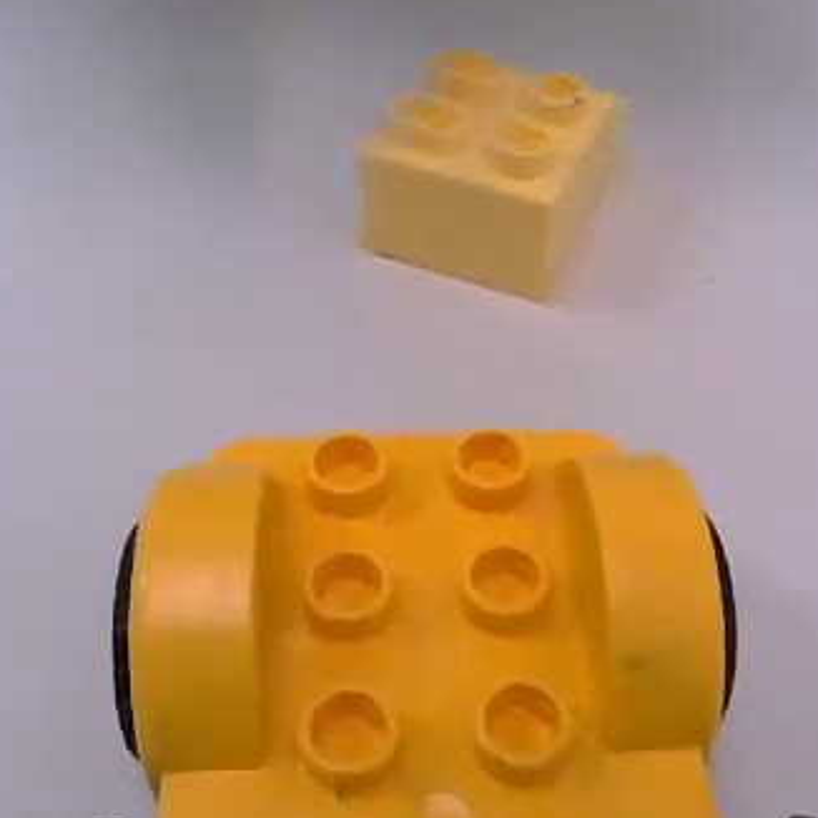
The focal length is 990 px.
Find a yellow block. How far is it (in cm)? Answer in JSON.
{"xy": [485, 169], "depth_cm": 15.4}
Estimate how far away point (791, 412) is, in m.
0.15
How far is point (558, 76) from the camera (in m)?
0.17
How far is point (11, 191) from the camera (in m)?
0.18
